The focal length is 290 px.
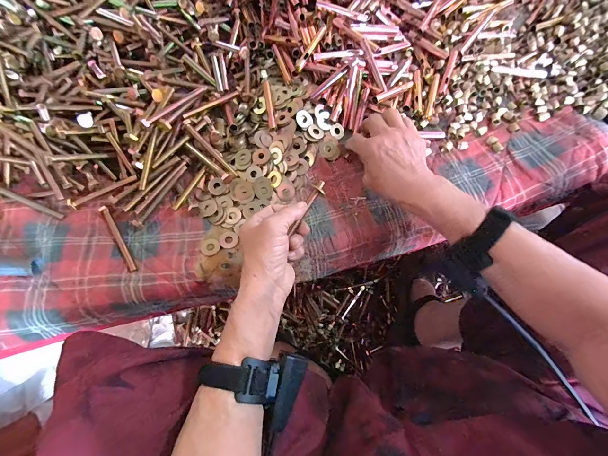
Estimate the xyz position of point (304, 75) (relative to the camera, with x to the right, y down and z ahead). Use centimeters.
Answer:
(0.1, -23.3, 44.3)

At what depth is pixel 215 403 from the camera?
24.5 centimetres

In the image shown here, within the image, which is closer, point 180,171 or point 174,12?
point 180,171

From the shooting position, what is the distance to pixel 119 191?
1.297 feet

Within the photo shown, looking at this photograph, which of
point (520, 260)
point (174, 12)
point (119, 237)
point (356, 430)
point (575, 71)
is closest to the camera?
point (520, 260)

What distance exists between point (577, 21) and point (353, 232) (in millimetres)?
506

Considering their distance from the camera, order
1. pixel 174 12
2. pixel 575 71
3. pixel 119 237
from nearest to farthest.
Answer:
pixel 119 237, pixel 575 71, pixel 174 12

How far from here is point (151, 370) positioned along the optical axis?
0.277 metres

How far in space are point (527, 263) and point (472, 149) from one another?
0.216 m

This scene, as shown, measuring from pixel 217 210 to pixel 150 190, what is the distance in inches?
3.89

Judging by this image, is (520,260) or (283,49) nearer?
(520,260)

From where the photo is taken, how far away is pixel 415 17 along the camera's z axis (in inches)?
18.98

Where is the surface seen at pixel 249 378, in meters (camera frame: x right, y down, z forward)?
(-0.049, 0.134, 0.259)

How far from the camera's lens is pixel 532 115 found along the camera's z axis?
0.434 meters

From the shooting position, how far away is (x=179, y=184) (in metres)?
0.420

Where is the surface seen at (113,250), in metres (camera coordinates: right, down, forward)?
(-0.249, 0.029, 0.378)

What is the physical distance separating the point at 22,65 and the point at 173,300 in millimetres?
451

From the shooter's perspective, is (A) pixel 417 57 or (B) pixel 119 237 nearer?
(B) pixel 119 237

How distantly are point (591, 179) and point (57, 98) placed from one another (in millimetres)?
773

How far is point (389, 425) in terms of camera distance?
0.972 ft

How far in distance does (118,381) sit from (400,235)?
34.7 centimetres

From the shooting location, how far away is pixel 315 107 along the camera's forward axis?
431mm

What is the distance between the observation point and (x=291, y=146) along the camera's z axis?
417 millimetres
